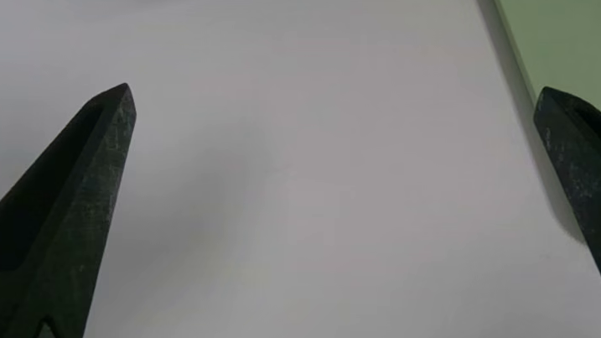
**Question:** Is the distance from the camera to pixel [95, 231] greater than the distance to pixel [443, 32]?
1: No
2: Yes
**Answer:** 1

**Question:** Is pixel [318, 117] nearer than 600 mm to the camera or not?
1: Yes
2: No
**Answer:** 1

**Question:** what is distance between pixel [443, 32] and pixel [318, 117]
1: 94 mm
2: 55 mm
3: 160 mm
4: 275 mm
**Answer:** 1

